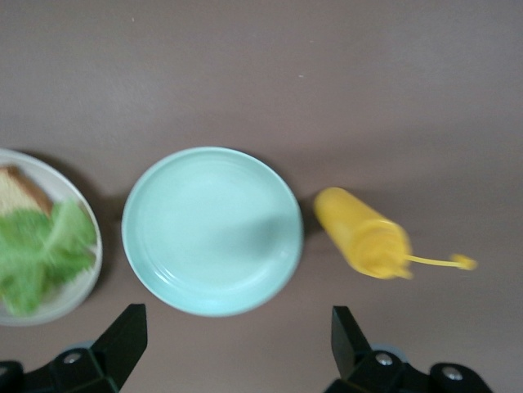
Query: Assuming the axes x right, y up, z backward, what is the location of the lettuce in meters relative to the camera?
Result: (-0.229, -0.054, -0.327)
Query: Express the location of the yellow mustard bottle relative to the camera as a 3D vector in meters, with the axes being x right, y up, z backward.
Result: (0.083, -0.034, -0.239)
